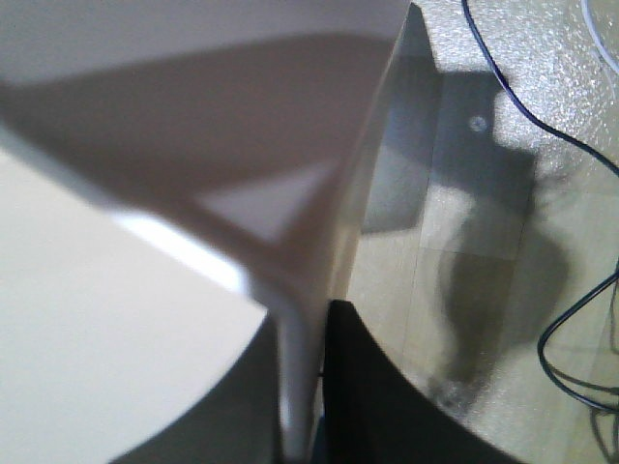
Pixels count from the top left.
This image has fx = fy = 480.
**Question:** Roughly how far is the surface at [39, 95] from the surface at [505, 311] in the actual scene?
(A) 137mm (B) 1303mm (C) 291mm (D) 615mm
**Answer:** D

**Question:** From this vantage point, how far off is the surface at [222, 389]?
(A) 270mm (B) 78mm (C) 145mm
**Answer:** B

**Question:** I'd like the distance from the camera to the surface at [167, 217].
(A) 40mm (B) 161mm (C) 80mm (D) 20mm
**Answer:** B

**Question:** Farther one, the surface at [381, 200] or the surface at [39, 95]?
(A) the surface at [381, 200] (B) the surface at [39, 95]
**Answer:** A

